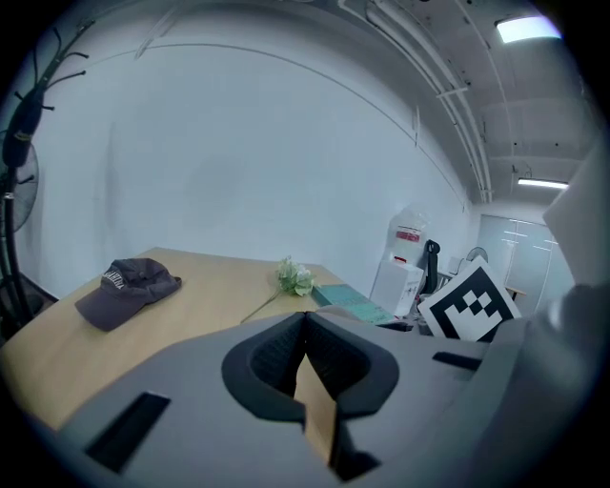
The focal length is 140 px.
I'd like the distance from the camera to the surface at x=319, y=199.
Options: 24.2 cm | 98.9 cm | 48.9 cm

98.9 cm

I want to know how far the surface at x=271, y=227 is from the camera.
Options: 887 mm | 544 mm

887 mm

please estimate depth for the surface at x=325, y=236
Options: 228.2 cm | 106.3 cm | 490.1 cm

106.3 cm

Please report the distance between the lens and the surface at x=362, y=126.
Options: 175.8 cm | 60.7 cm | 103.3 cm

103.3 cm

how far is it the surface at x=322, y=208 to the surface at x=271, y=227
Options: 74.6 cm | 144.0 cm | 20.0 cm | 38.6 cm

38.6 cm

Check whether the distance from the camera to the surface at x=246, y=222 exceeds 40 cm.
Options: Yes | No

Yes

